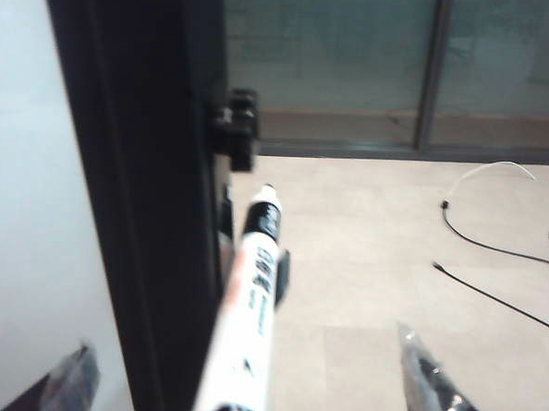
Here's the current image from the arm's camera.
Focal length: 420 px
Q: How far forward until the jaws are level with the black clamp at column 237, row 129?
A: It's 3.6 cm.
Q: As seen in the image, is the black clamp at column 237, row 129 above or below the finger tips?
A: The black clamp at column 237, row 129 appears above the finger tips in the image.
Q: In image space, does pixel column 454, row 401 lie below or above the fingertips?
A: Pixel column 454, row 401 appears below the fingertips in the image.
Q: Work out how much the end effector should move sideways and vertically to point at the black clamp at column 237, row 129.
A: I'd say 0.4 cm left and 3.9 cm up.
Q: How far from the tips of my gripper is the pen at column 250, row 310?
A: 1.9 cm away.
